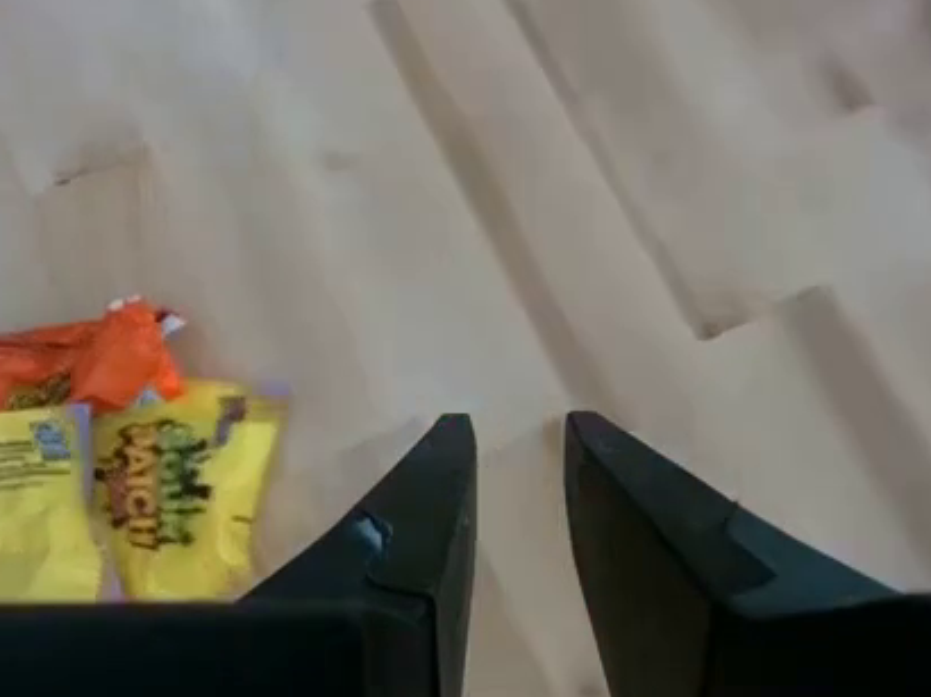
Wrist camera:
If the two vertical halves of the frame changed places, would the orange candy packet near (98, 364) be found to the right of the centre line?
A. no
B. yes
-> B
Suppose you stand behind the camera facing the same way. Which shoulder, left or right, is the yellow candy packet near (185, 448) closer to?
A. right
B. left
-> B
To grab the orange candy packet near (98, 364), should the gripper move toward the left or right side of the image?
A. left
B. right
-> A
